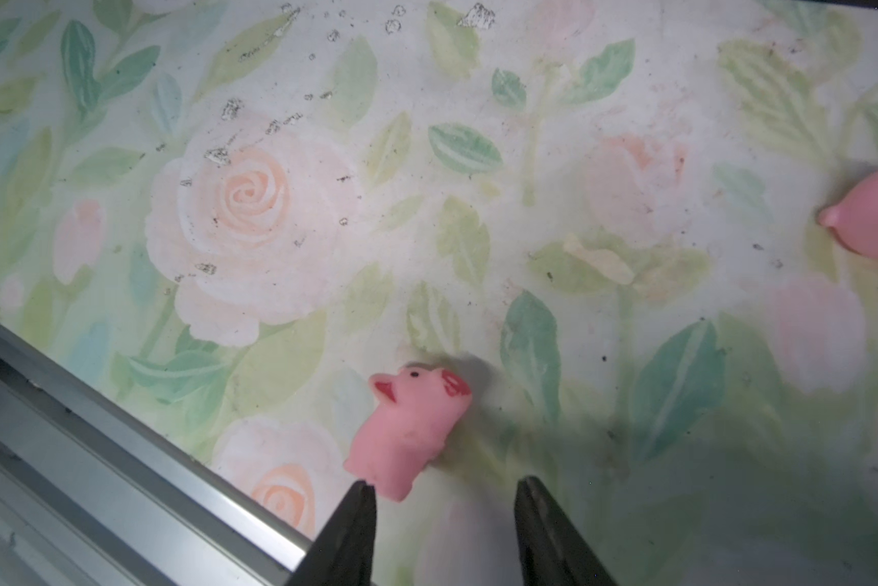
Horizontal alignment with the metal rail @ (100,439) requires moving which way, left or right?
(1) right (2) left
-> 2
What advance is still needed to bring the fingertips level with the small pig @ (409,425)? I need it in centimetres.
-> 2.3 centimetres
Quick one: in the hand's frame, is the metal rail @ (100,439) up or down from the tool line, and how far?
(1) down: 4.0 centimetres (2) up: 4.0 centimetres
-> 1
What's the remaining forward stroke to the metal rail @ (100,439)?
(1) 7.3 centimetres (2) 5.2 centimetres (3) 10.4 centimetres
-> 2
